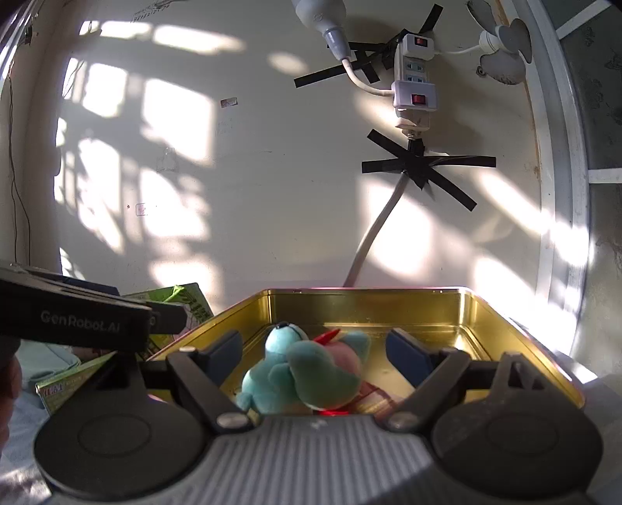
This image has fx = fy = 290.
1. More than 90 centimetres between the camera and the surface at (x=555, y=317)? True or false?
false
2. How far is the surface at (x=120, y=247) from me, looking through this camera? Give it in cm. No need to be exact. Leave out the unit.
49
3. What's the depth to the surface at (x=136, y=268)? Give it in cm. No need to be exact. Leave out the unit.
50
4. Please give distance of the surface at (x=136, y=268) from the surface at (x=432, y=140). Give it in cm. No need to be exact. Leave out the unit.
59
